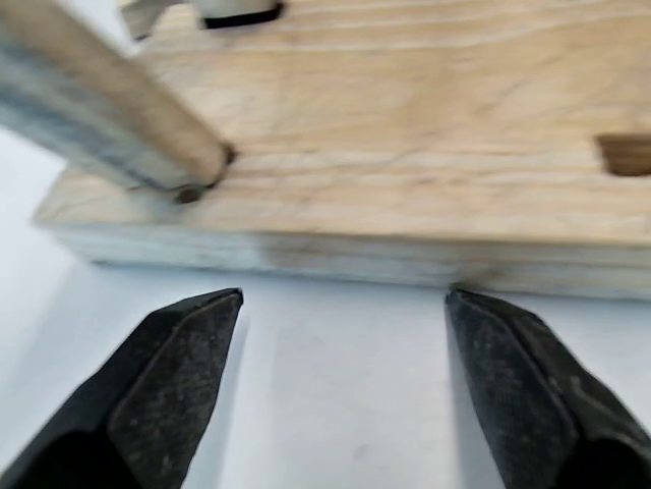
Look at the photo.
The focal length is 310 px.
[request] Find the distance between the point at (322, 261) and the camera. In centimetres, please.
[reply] approximately 9.5 centimetres
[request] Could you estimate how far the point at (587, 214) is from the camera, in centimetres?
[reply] approximately 7.2 centimetres
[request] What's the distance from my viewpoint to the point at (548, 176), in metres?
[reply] approximately 0.076 metres
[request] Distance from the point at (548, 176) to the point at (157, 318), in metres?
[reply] approximately 0.098 metres
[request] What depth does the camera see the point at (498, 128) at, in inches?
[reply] approximately 3.4 inches
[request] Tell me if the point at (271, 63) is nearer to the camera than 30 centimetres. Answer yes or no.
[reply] yes
